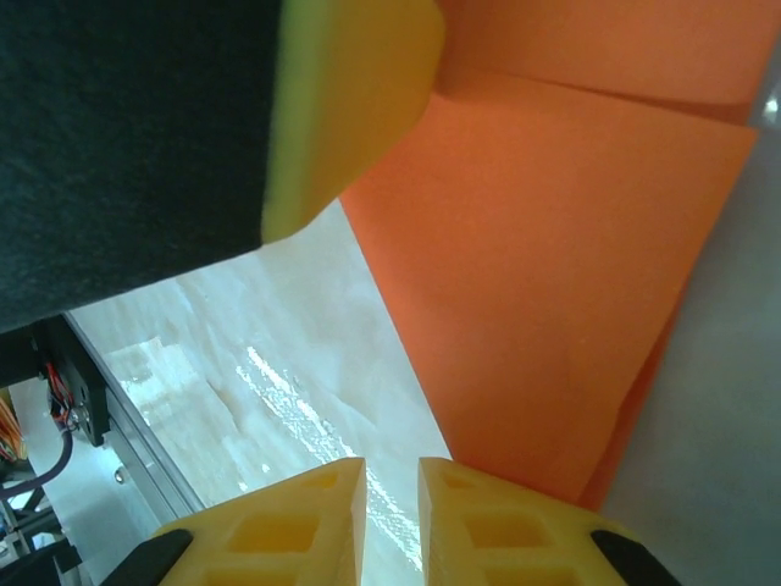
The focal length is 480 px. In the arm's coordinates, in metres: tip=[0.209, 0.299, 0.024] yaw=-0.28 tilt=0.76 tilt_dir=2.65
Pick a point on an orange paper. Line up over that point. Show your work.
Orange paper: at (549, 281)
Where the gripper would land: (442, 444)
Error right in the image: about 0.021 m
Error up in the image: about 0.042 m
Image right, in the arm's axes = (cos(yaw), sin(yaw)) = (cos(-0.28), sin(-0.28)) = (0.961, -0.276)
Image up, in the arm's axes = (-sin(yaw), cos(yaw)) = (0.276, 0.961)
Move = error right * image right + error up * image up = 0.021 * (0.961, -0.276) + 0.042 * (0.276, 0.961) = (0.032, 0.035) m
Goal = tip + move = (0.209, 0.299) + (0.032, 0.035) = (0.241, 0.334) m
Length of the move = sqrt(0.032^2 + 0.035^2) = 0.047 m
Already lined up (within 0.02 m)? 0.047 >= 0.02, so no
